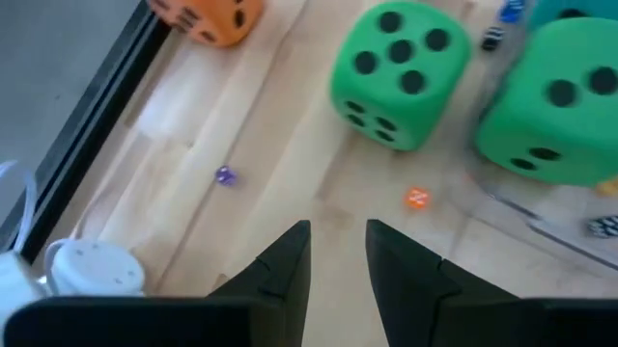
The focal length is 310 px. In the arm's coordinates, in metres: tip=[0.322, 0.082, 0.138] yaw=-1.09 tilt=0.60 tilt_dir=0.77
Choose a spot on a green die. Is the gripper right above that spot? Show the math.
Green die: pixel (404, 54)
Where the gripper would land: (360, 240)
Offset right in the picture ≈ 0.035 m
Offset up in the picture ≈ 0.113 m
Picture right, in the arm's axes = (cos(yaw), sin(yaw)) = (cos(-1.09), sin(-1.09)) = (0.462, -0.887)
Picture up, in the arm's axes = (-sin(yaw), cos(yaw)) = (0.887, 0.462)
Move = offset right · picture right + offset up · picture up = 0.035 · (0.462, -0.887) + 0.113 · (0.887, 0.462) = (0.116, 0.021) m
Target = tip + move = (0.322, 0.082) + (0.116, 0.021) = (0.438, 0.103) m
Length of the move = √(0.116² + 0.021²) = 0.118 m
Lined up (within 0.02 m)? 0.118 ≥ 0.02, so no
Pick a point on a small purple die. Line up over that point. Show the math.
Small purple die: pixel (226, 176)
Where the gripper would land: (360, 240)
Offset right in the picture ≈ -0.116 m
Offset up in the picture ≈ 0.056 m
Picture right, in the arm's axes = (cos(yaw), sin(yaw)) = (cos(-1.09), sin(-1.09)) = (0.462, -0.887)
Picture up, in the arm's axes = (-sin(yaw), cos(yaw)) = (0.887, 0.462)
Move = offset right · picture right + offset up · picture up = -0.116 · (0.462, -0.887) + 0.056 · (0.887, 0.462) = (-0.004, 0.129) m
Target = tip + move = (0.322, 0.082) + (-0.004, 0.129) = (0.318, 0.211) m
Length of the move = √((-0.004)² + 0.129²) = 0.129 m
Lined up already (within 0.02 m)? 0.129 ≥ 0.02, so no
